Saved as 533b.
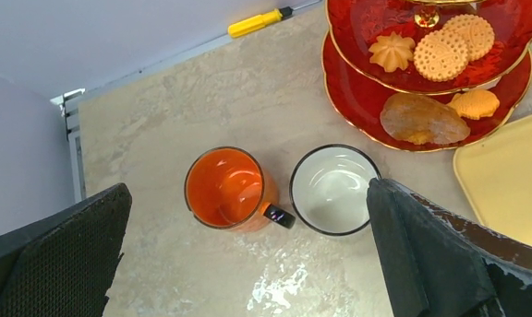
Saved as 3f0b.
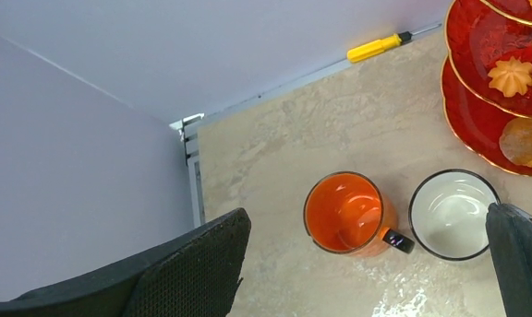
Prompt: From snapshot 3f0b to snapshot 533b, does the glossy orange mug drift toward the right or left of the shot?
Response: Left.

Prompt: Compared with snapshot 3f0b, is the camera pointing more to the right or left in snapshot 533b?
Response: Right.

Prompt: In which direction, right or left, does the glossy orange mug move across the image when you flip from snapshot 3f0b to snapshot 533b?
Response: Left.

